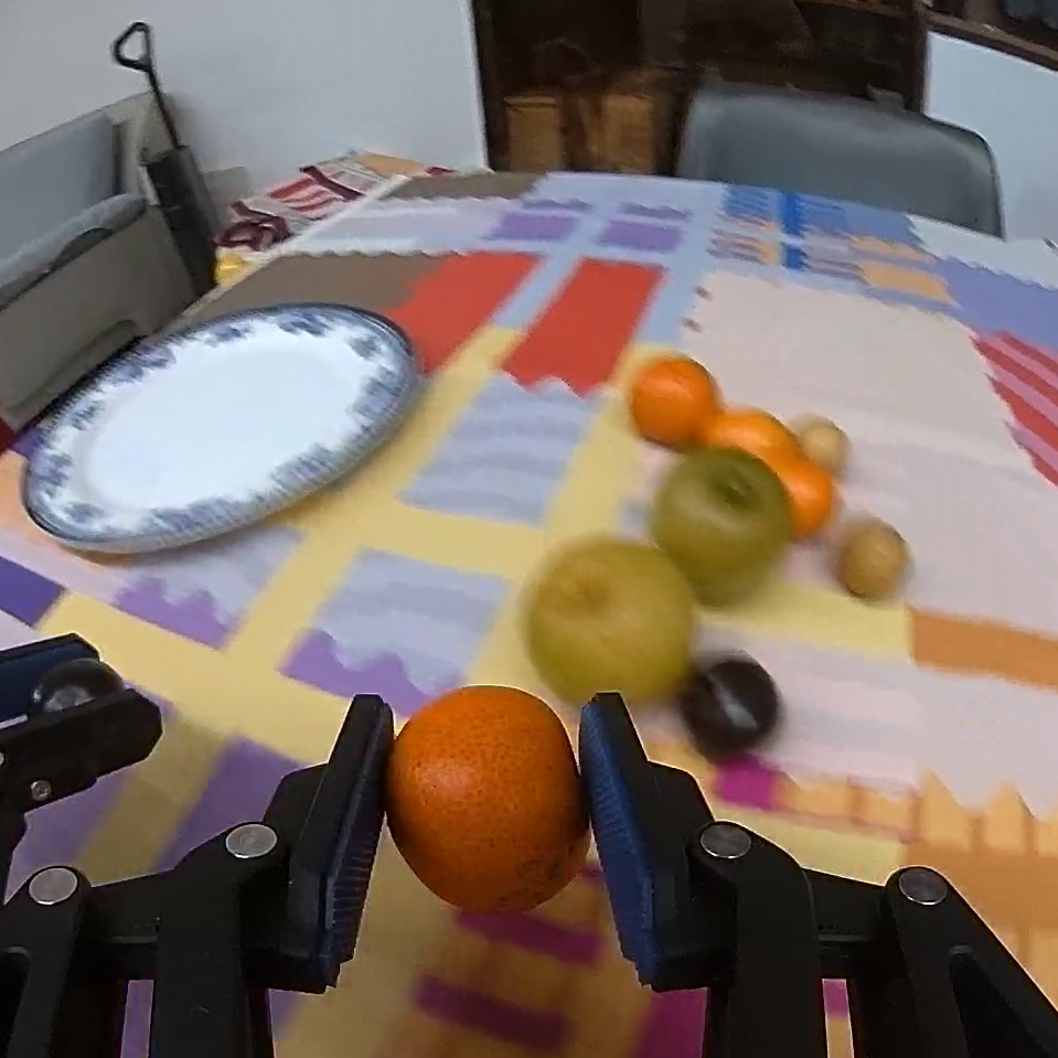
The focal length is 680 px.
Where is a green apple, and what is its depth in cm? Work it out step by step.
Pixel: (724, 520)
Endpoints: (680, 460), (765, 575)
Span in pixels = sqrt((765 - 680)^2 + (575 - 460)^2) = 143 px
Actual span ≈ 4.4 cm
Distance from the camera = focal length * actual span / span in pixels = 680 * 4.4 / 143 = 20.9 cm
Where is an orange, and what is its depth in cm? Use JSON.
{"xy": [484, 803], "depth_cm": 9.7}
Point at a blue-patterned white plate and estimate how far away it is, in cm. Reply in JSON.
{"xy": [202, 430], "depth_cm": 32.7}
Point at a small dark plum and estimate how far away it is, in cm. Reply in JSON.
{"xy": [729, 704], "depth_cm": 16.6}
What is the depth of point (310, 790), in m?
0.090
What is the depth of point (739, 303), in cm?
38.3
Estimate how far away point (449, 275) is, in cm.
44.7
